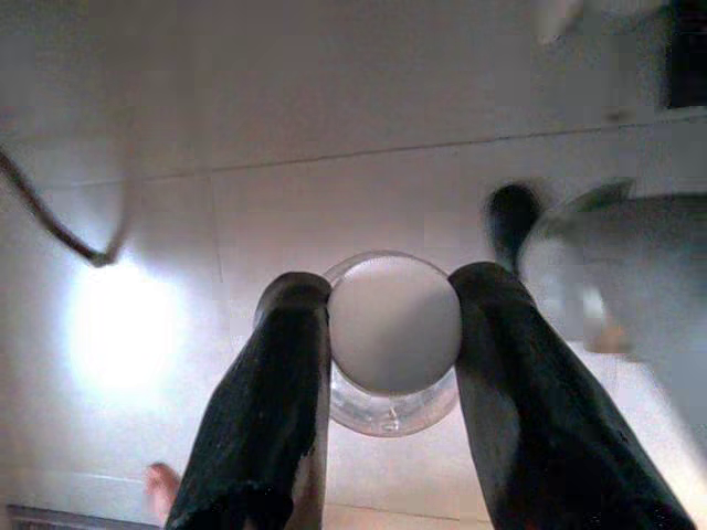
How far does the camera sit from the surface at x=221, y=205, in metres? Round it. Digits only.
0.72
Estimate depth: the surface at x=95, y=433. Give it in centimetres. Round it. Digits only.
85
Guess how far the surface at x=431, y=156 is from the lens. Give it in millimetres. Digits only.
611
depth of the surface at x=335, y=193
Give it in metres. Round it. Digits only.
0.66
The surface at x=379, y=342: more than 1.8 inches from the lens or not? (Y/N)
Y
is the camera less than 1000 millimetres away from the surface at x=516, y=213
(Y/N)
Y
